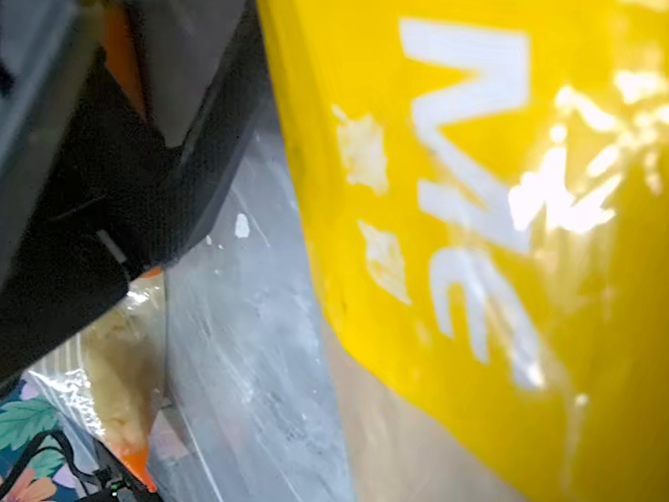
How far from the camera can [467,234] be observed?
59 mm

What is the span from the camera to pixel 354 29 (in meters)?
0.064

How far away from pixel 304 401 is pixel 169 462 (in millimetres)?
220

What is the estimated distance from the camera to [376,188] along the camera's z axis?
0.221ft

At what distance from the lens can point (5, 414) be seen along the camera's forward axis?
749 millimetres

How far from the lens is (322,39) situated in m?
0.068

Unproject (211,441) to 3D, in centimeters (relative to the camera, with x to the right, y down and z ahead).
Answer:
(-5.7, 9.1, 33.1)

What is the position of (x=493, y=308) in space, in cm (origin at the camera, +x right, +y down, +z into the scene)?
(1.6, 0.5, 5.9)

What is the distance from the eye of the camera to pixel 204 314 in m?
0.298

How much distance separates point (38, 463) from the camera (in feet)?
2.518

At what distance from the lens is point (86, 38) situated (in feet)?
0.263

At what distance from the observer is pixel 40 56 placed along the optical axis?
0.261ft

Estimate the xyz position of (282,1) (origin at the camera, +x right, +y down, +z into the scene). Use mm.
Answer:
(-4, -25, 73)
